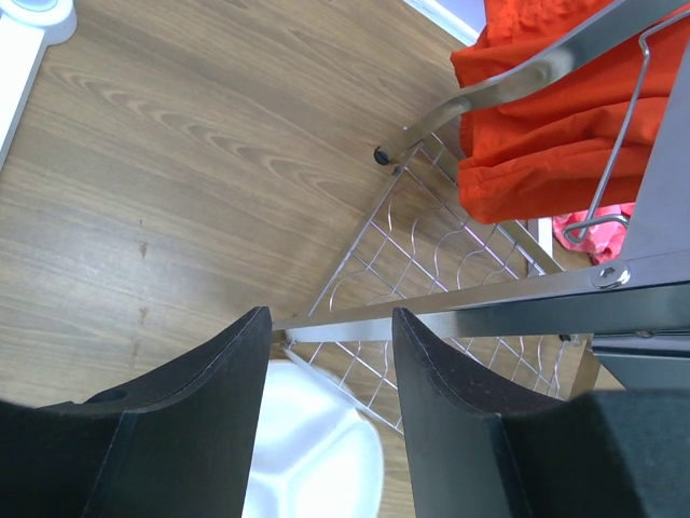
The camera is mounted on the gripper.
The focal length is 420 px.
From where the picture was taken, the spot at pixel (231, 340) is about 110 mm away.
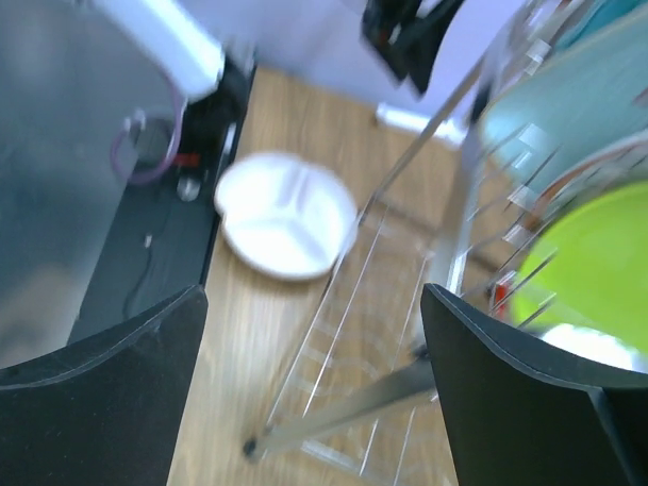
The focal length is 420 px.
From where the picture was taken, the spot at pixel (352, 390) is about 538 mm away.
